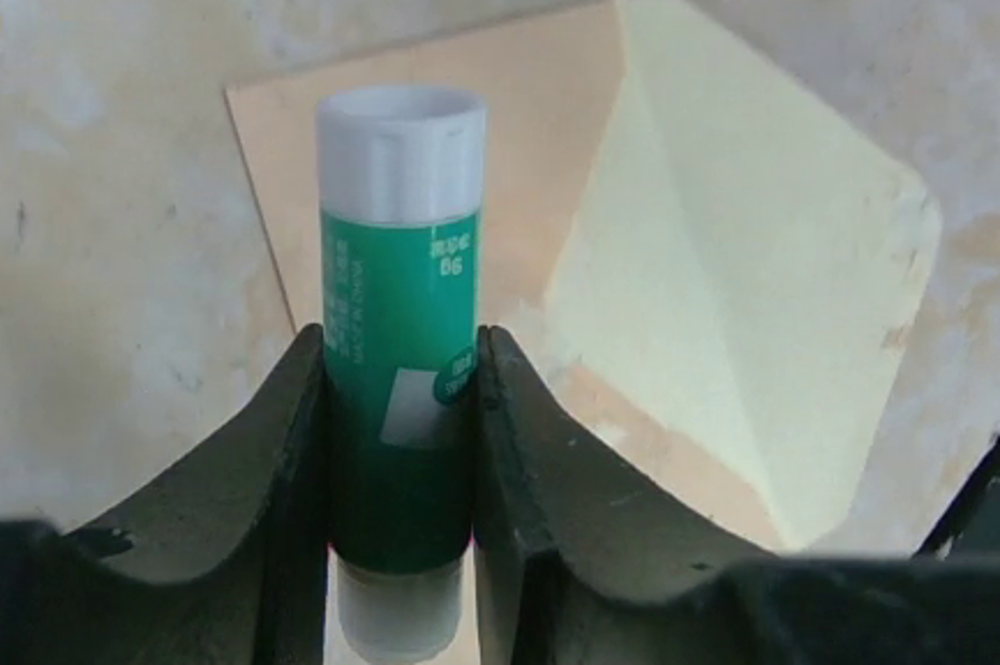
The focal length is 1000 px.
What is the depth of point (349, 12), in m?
0.256
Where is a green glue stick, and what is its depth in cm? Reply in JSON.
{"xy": [400, 132], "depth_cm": 10.8}
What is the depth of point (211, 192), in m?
0.239
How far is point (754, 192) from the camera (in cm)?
28.3
